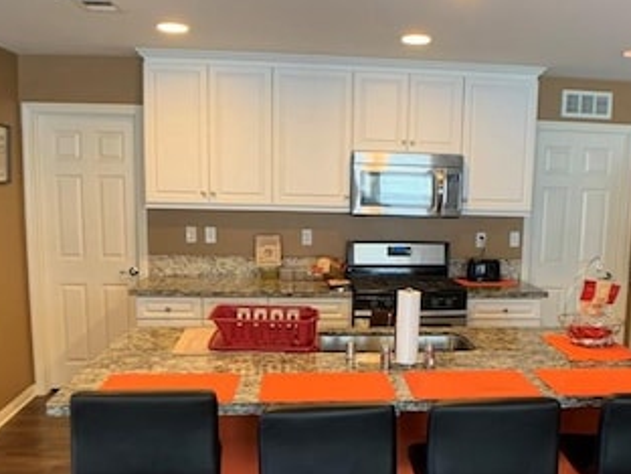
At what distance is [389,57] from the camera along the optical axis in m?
5.00

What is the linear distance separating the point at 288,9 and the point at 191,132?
5.60 feet

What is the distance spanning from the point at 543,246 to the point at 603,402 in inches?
132

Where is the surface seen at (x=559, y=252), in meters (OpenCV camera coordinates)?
(1.91, 0.12, 5.69)

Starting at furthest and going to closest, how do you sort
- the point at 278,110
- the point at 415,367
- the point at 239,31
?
the point at 278,110 → the point at 239,31 → the point at 415,367

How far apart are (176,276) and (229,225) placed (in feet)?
1.76

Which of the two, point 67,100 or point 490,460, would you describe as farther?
point 67,100

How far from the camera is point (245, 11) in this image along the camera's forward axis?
12.4ft

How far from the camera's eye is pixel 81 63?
550 centimetres

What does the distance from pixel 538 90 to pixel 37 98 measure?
3560mm

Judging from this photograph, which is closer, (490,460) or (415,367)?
(490,460)

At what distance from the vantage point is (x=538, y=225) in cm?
565

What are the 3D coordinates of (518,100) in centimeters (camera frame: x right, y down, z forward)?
(142, -94, 519)

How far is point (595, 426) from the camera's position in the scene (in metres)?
2.94

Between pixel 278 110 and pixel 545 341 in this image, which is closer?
pixel 545 341

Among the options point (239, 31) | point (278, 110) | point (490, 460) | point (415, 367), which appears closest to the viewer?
point (490, 460)

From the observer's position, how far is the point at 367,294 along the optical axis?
4.93 meters

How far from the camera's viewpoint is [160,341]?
10.8ft

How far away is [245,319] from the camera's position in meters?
3.16

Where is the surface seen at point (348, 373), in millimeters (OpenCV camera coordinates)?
(131, 522, 2808)

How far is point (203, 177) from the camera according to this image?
5.22m

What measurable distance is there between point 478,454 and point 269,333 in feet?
3.73

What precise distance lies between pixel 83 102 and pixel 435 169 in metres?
2.49
